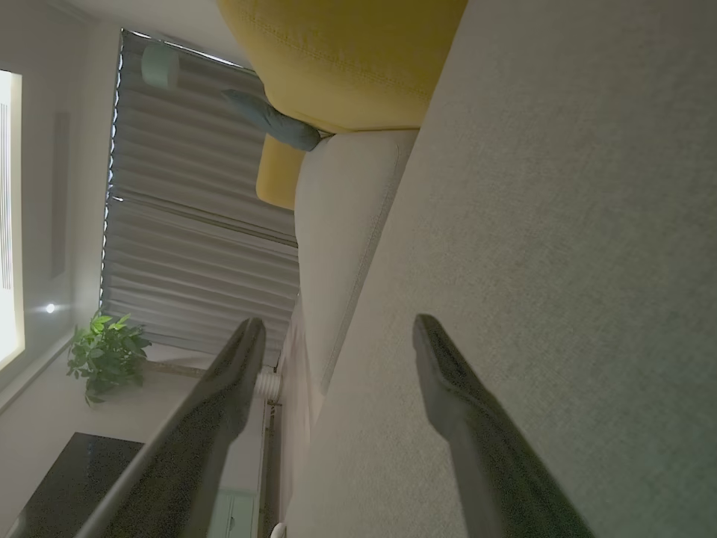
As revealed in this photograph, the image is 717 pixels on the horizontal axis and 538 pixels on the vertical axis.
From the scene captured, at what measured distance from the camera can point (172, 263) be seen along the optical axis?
3859 millimetres

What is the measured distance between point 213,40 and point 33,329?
3.073 metres

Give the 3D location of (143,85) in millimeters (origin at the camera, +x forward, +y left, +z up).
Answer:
(3332, 1967, 1677)

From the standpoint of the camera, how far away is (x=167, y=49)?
9.277 feet

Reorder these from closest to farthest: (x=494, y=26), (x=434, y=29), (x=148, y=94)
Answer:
(x=494, y=26), (x=434, y=29), (x=148, y=94)

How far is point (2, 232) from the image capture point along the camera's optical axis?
266.8 centimetres

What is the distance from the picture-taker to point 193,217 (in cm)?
373.5

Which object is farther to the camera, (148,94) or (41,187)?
(148,94)

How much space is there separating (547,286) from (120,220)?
4.315 m

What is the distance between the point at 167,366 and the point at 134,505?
158.49 inches

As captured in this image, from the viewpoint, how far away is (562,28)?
21.7 centimetres

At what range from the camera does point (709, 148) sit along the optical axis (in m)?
0.131

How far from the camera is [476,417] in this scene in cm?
7.3

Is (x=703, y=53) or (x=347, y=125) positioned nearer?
(x=703, y=53)

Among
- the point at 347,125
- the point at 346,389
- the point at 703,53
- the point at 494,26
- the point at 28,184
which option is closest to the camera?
the point at 703,53

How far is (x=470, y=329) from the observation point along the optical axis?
219mm

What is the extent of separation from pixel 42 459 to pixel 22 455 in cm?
15.2

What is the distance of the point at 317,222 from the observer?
1.184 meters

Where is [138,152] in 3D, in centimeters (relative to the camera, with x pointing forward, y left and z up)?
(349.4, 212.5, 112.5)

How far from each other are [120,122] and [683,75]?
166.22 inches

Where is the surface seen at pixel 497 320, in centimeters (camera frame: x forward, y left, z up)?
(20.1, -7.4, -2.8)

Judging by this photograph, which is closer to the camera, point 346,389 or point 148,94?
point 346,389

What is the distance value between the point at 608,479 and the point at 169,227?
4180mm
